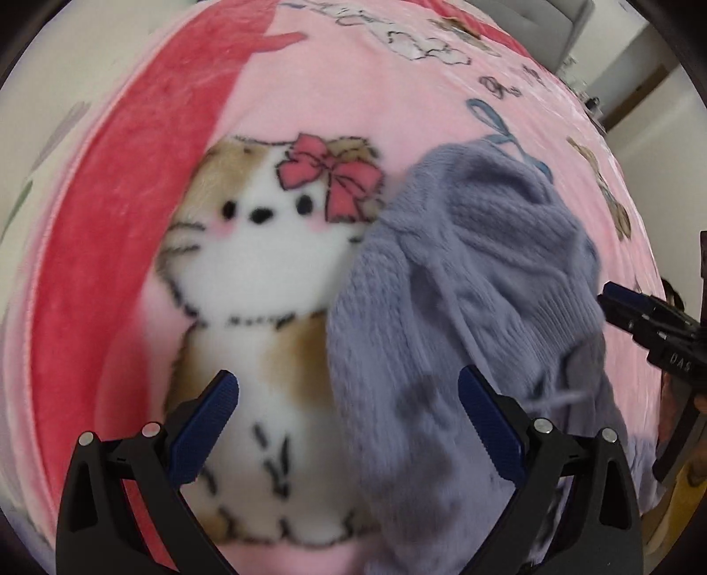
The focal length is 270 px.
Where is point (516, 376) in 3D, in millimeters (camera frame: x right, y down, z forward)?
(86, 41, 119)

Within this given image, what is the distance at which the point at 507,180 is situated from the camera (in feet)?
0.456

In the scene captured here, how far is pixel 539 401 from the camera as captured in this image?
4.64 inches

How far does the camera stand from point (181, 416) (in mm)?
70

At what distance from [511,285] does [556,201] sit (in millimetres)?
82

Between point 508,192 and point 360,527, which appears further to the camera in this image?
point 508,192

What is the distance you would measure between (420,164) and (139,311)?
165mm

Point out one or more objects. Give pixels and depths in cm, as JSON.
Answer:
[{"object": "printed cat", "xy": [261, 274], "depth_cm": 12.5}, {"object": "drawstring", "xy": [561, 398], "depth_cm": 12.1}]

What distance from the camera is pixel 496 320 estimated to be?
0.123 m

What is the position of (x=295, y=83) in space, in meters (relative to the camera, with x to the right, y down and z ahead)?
(-0.047, -0.179, 0.173)

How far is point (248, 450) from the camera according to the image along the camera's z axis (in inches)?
4.21

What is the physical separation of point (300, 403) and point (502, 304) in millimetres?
112

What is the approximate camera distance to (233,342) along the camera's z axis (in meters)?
0.116

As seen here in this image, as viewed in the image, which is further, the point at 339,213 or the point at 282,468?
the point at 339,213

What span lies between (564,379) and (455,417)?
8.7 centimetres

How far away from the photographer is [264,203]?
133 mm

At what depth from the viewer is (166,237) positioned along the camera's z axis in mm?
111
